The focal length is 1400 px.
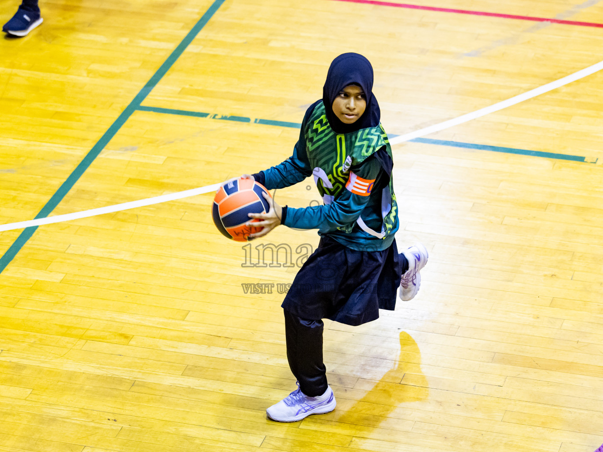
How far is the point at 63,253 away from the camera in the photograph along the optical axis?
843 cm

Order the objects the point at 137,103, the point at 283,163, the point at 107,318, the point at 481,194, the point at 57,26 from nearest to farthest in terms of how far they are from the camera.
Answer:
the point at 283,163 → the point at 107,318 → the point at 481,194 → the point at 137,103 → the point at 57,26

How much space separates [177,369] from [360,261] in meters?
1.47

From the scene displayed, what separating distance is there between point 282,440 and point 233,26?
693cm

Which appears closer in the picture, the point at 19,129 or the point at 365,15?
the point at 19,129

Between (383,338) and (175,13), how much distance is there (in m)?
6.56

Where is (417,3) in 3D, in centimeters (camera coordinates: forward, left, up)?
(1334, -110, 212)

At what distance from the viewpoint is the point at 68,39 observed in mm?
12497

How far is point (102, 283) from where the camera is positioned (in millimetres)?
8015

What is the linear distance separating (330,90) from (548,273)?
3.05 m

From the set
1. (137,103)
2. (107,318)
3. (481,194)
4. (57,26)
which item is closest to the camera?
(107,318)

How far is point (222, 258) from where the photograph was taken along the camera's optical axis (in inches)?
327

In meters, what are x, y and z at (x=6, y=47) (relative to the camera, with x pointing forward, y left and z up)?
(12.32, 2.58, 1.57)

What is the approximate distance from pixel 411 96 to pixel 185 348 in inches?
166

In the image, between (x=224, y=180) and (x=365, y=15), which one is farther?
(x=365, y=15)

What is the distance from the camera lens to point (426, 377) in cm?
695

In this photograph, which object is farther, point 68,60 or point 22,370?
point 68,60

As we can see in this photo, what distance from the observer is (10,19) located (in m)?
12.9

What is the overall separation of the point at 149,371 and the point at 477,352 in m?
1.66

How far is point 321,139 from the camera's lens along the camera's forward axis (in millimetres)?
5656

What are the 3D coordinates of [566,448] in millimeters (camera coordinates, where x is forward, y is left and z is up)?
(6271, -1187, -994)

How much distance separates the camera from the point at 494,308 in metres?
7.61

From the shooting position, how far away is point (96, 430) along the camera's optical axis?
21.4 ft
